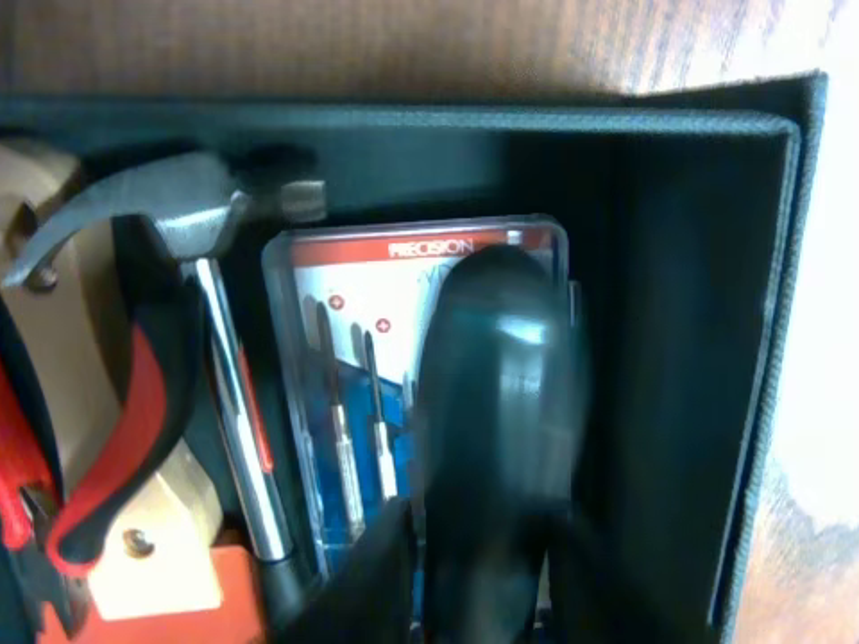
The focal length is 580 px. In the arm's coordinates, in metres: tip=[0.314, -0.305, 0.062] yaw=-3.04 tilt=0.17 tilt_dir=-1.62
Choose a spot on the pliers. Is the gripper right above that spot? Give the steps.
Pliers: pixel (54, 526)
Spot straight below the gripper: (478, 528)
Gap right in the image ≈ -0.101 m
Gap up in the image ≈ -0.029 m
Image right, in the arm's axes = (cos(yaw), sin(yaw)) = (cos(-3.04), sin(-3.04)) = (-0.995, -0.101)
Image up, in the arm's axes = (-sin(yaw), cos(yaw)) = (0.101, -0.995)
Move = gap right × image right + gap up × image up = -0.101 × (-0.995, -0.101) + (-0.029) × (0.101, -0.995) = (0.098, 0.039) m
Target = tip + move = (0.314, -0.305) + (0.098, 0.039) = (0.412, -0.266) m
Length of the move = √(0.098² + 0.039²) = 0.105 m
Lined up (within 0.02 m)? 0.105 ≥ 0.02, so no
